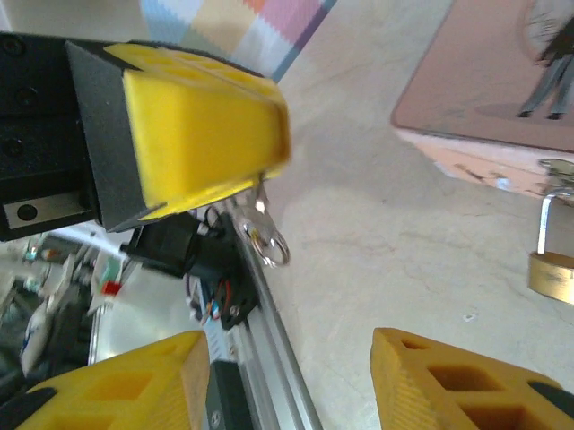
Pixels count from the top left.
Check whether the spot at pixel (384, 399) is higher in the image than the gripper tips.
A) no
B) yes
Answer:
A
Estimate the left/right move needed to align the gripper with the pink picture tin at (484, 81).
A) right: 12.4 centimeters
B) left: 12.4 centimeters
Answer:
A
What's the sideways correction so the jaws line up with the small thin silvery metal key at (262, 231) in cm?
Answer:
Left: 0.8 centimeters.
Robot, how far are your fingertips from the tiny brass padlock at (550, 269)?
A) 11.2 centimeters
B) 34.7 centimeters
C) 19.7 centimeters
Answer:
C
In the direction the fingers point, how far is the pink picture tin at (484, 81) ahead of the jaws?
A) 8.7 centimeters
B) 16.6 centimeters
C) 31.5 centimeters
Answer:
B
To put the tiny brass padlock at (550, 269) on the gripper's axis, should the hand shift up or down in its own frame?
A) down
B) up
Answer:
A
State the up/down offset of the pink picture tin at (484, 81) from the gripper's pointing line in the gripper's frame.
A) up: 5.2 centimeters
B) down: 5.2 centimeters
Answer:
A
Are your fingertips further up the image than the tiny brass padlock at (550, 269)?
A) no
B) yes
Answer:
A
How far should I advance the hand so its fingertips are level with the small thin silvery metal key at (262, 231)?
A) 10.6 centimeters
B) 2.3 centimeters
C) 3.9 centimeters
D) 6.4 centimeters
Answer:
B
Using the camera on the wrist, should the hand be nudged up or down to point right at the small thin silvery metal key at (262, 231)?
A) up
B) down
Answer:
A
